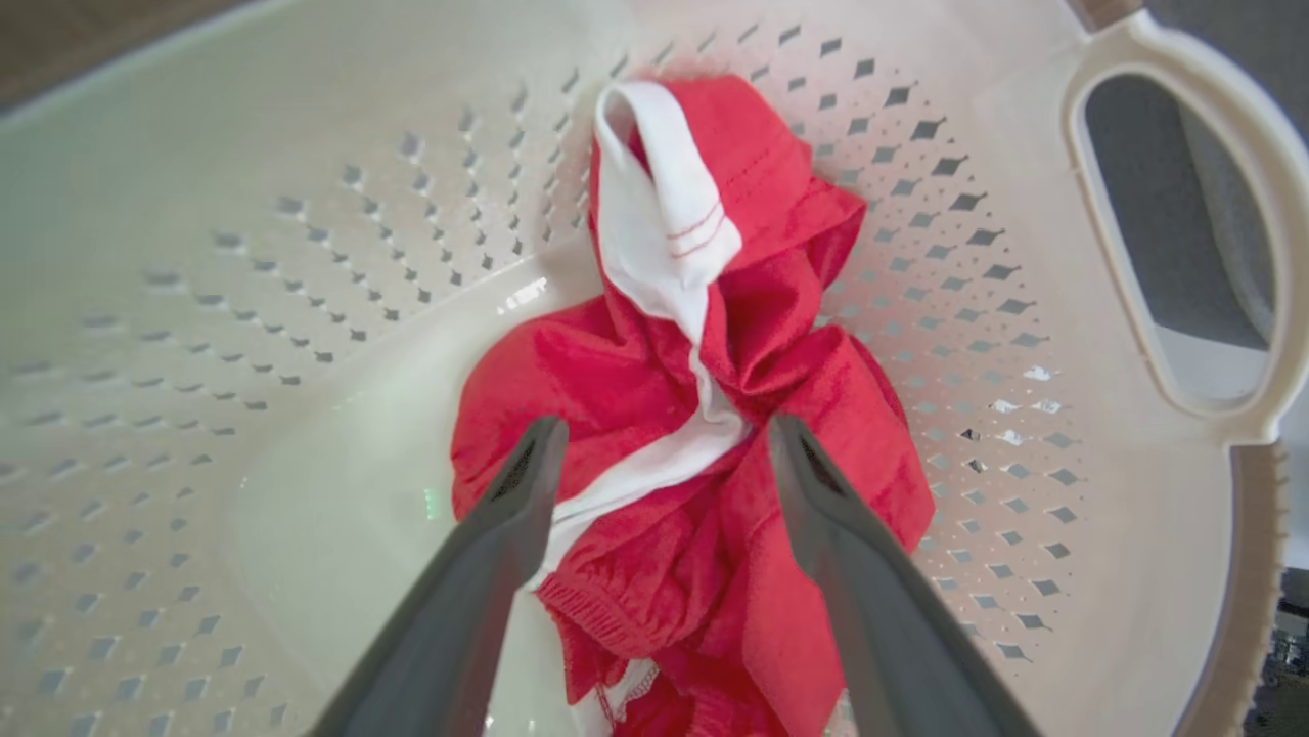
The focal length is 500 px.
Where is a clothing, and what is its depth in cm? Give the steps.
Location: (624, 367)
Edge pixels: (583, 698), (825, 179)
Span in pixels = √((825 − 583)² + (698 − 179)²) = 573 px
Actual span ≈ 19.7 cm
Depth = focal length × actual span / span in pixels = 500 × 19.7 / 573 = 17.2 cm
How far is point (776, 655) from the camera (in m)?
0.15
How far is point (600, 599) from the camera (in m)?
0.16
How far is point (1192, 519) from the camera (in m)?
0.13
